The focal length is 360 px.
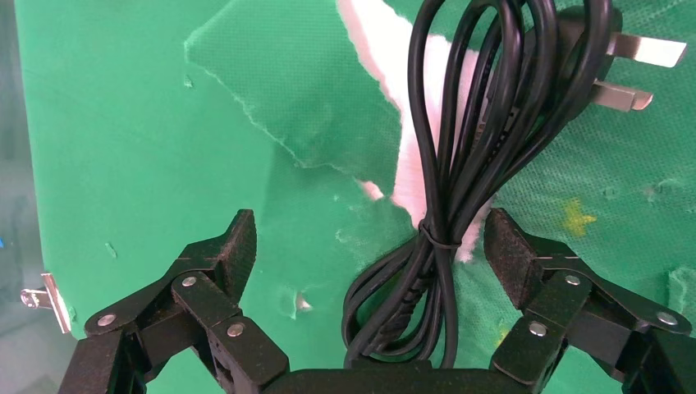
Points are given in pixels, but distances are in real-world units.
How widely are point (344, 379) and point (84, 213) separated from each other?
1.140ft

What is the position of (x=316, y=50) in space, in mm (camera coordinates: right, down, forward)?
(-16, -73, 172)

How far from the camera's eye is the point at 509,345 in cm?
8.0

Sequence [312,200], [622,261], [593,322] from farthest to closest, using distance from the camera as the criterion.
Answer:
[312,200], [622,261], [593,322]

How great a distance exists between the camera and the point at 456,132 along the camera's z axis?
0.152m

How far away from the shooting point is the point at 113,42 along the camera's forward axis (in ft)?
0.782

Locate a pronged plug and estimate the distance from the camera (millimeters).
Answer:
(617,95), 115 millimeters

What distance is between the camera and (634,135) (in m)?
0.135

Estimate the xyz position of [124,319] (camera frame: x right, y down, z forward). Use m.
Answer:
(-0.058, 0.031, 0.092)

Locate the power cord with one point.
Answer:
[460, 163]

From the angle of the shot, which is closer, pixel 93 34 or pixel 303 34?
pixel 303 34

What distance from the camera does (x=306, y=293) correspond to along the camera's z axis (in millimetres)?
229

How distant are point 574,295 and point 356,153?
0.118m

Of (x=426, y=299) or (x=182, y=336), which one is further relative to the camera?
(x=426, y=299)

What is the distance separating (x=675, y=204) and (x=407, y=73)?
0.116 m

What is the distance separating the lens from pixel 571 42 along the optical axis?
0.364ft

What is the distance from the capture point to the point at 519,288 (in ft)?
0.418

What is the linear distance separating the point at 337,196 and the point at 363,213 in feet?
0.056

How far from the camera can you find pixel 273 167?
212 mm
